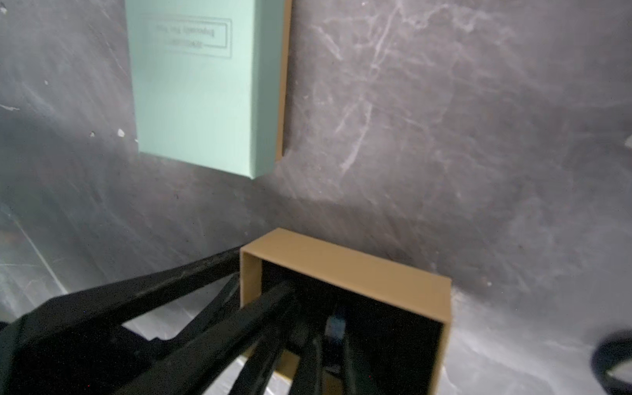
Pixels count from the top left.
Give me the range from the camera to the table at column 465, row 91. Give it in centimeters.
8.7 cm
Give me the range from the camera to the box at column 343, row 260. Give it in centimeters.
10.5 cm
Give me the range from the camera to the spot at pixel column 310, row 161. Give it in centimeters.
11.2 cm
